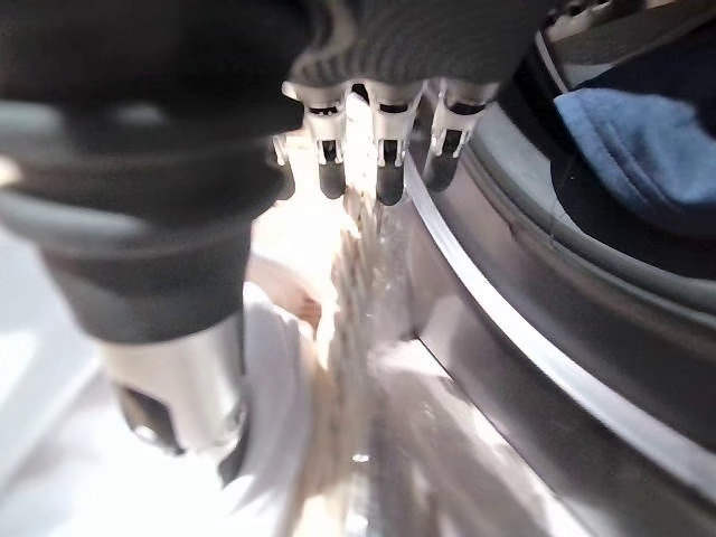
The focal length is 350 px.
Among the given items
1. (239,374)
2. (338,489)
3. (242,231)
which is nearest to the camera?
(242,231)

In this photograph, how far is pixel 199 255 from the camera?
62mm

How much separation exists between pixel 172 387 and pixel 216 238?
0.121 ft

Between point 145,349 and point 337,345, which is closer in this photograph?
point 145,349

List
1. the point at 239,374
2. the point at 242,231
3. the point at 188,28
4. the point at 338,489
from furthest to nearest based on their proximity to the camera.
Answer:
the point at 338,489
the point at 239,374
the point at 242,231
the point at 188,28

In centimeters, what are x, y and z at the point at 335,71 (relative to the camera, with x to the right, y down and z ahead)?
(-0.1, -3.9, 6.5)

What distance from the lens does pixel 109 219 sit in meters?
0.052

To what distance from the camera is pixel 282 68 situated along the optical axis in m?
0.053

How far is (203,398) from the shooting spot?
0.081 meters

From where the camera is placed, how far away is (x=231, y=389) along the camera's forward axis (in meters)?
0.087

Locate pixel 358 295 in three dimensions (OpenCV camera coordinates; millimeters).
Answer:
(7, 4, 150)

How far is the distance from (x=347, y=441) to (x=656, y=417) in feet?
0.468

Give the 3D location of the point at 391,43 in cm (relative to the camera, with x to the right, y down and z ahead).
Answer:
(0.8, -4.1, 6.0)

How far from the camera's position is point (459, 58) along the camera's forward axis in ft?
0.217

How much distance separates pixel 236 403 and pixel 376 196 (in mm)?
94

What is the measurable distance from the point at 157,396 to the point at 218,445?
0.077ft

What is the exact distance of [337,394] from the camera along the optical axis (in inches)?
5.66

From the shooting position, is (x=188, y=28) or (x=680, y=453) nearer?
(x=188, y=28)

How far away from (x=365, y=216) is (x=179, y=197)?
10.9 cm

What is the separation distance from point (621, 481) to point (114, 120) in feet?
0.750

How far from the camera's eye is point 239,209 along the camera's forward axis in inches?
2.34

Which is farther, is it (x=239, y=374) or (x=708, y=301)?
(x=708, y=301)

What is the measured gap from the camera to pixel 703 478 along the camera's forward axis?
14.3cm
